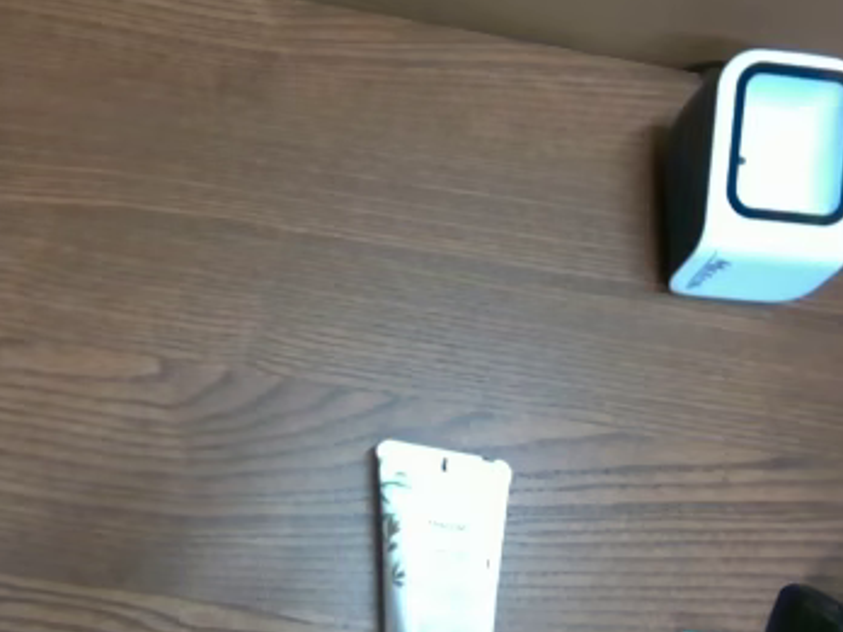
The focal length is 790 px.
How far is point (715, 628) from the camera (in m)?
0.424
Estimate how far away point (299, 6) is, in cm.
51.4
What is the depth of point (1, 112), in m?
0.470
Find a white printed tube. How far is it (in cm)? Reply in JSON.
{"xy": [439, 485], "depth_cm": 41.9}
